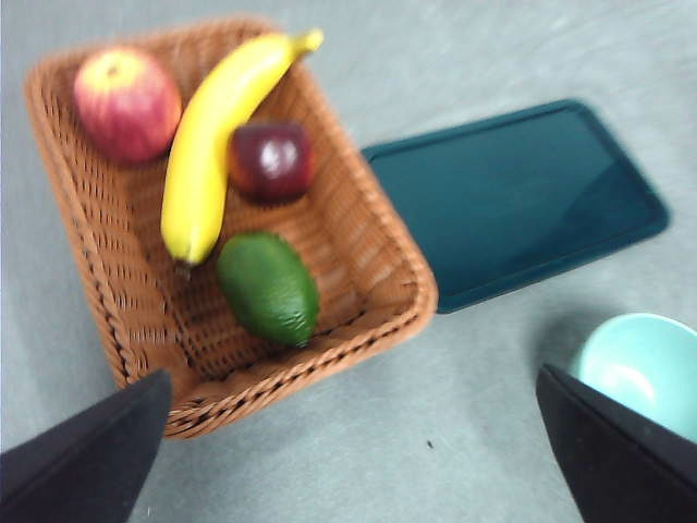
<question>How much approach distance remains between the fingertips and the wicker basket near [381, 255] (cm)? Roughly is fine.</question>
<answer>22</answer>
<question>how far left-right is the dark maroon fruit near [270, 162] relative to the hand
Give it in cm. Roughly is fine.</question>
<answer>left by 6</answer>
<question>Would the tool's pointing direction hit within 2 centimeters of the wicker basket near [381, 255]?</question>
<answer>Nope.</answer>
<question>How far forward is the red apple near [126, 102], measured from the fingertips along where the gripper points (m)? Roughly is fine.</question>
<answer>0.25</answer>
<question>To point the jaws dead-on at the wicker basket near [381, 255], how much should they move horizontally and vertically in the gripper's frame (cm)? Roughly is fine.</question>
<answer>right by 2, then down by 5</answer>
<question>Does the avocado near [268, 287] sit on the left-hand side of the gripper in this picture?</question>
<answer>Yep.</answer>
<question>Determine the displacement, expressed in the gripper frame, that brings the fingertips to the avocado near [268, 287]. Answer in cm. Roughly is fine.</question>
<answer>left by 6, then down by 5, then forward by 18</answer>
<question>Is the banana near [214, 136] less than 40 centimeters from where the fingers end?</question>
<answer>Yep.</answer>
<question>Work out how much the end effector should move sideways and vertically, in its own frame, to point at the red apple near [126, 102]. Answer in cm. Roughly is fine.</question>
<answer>left by 16, then up by 5</answer>
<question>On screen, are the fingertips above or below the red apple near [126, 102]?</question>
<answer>Below.</answer>
